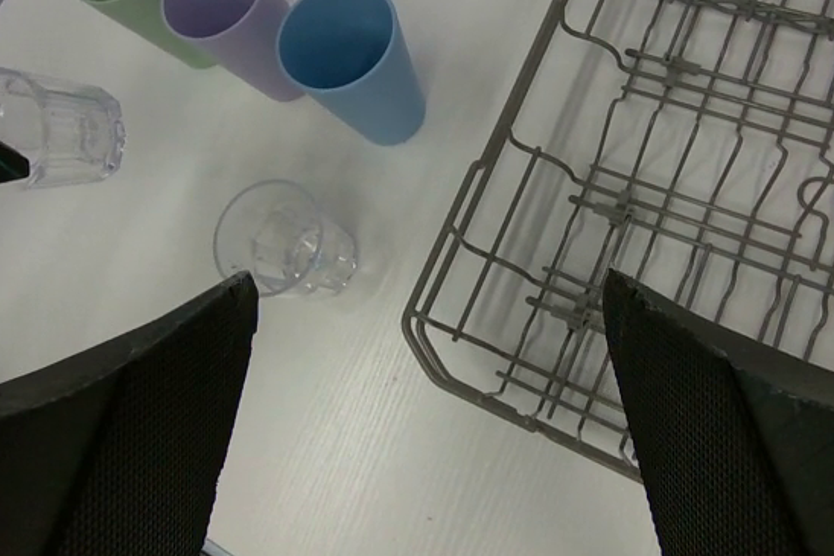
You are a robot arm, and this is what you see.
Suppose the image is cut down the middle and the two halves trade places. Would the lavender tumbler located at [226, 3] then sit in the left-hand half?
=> No
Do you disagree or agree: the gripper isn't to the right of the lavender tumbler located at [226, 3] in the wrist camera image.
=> Disagree
